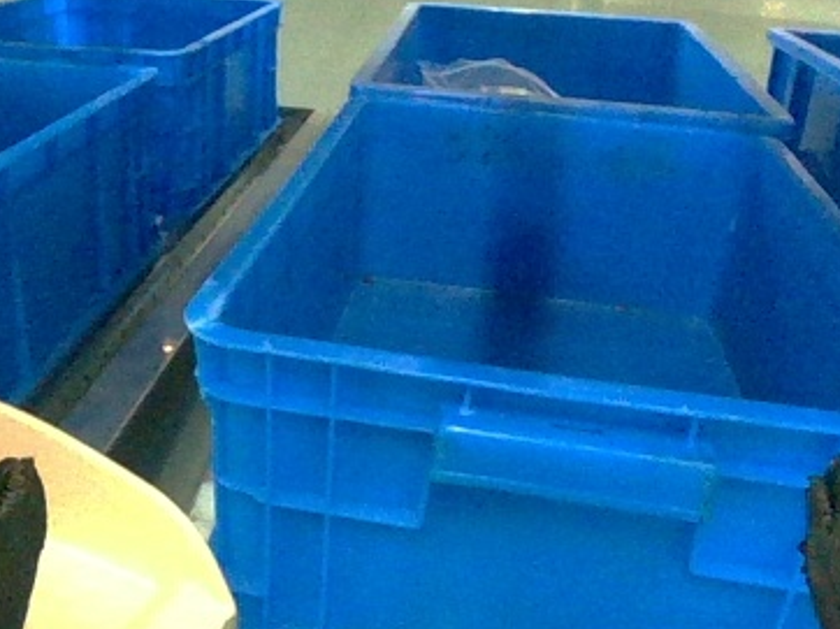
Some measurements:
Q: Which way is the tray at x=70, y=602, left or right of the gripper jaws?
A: left
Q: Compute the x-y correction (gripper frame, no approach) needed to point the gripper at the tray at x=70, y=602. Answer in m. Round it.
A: left: 0.09; down: 0.16
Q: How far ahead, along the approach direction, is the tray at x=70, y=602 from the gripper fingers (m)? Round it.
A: 0.12
